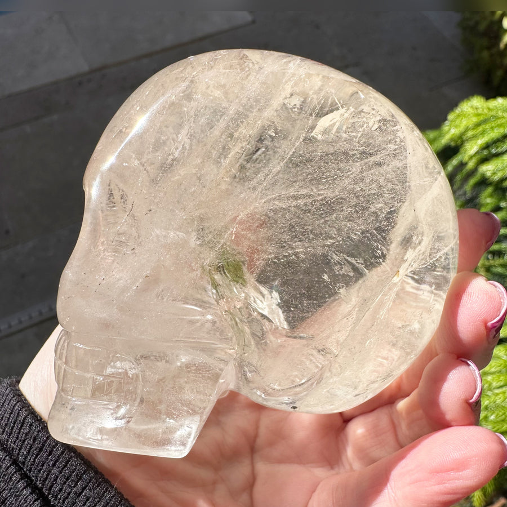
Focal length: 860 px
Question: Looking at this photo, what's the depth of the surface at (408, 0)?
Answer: 30.0 centimetres

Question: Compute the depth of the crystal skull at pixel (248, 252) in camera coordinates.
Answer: 20.6 centimetres

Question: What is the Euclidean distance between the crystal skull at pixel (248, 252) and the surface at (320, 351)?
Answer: 2.9 centimetres

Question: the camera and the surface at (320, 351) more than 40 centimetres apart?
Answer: No

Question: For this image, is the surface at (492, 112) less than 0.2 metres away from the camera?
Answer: No

